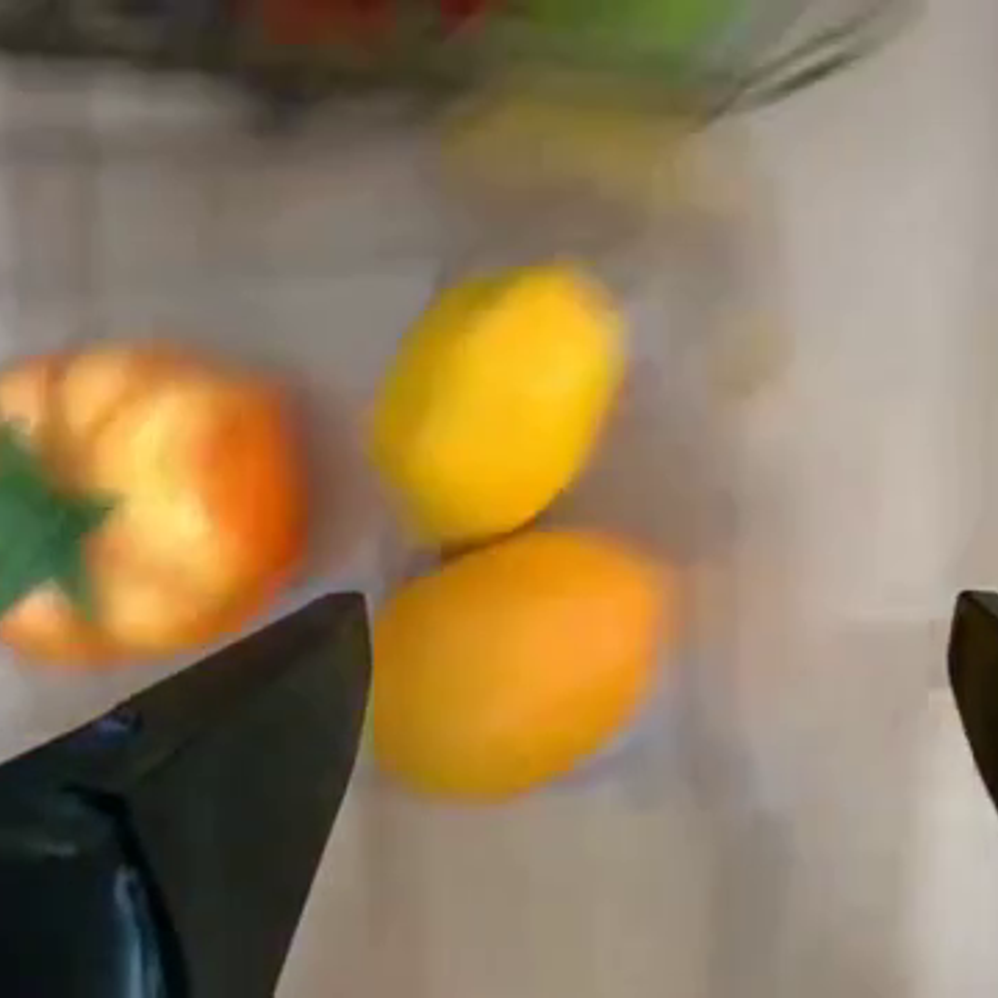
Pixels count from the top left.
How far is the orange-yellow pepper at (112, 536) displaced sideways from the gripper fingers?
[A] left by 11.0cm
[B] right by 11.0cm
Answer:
[A]
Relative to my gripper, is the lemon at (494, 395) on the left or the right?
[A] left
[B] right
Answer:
[A]
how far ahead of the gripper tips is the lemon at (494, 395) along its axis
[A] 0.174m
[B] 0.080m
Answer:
[B]
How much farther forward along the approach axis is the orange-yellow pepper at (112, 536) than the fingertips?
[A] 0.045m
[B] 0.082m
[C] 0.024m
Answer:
[B]
